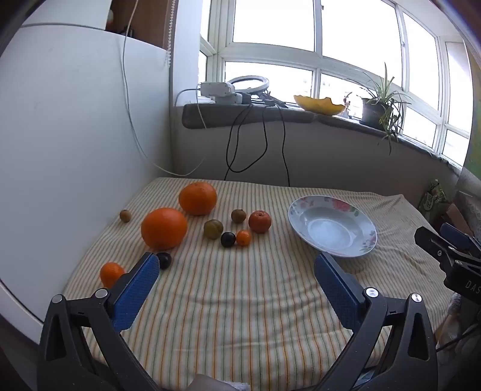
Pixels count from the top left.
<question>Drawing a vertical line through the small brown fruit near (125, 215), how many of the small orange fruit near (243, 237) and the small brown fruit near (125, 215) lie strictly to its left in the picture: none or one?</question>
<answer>none</answer>
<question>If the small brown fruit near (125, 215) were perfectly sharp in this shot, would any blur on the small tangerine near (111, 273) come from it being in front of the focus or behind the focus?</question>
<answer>in front of the focus</answer>
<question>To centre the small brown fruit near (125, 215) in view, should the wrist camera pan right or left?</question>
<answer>left</answer>
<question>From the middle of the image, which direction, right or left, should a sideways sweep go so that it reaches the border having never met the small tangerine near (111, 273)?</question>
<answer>right</answer>
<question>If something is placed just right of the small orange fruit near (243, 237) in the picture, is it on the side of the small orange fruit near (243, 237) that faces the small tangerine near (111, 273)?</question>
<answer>no</answer>
